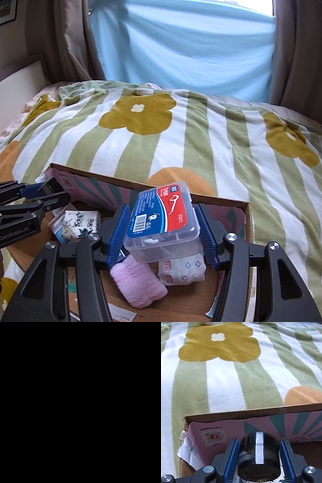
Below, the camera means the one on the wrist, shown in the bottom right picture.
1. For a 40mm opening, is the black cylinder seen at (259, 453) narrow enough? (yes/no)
Yes.
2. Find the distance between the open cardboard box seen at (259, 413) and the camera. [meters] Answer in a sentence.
Relative to the camera, the open cardboard box seen at (259, 413) sits at a depth of 0.154m.
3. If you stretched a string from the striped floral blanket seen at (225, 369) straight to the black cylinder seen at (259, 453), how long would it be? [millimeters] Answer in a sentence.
The distance separating the striped floral blanket seen at (225, 369) and the black cylinder seen at (259, 453) is roughly 255mm.
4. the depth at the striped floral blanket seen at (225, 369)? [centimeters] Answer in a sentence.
The distance between the lens and the striped floral blanket seen at (225, 369) is 30.9cm.
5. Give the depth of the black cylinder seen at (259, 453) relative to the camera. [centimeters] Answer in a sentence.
The black cylinder seen at (259, 453) sits 9.7cm from the camera.
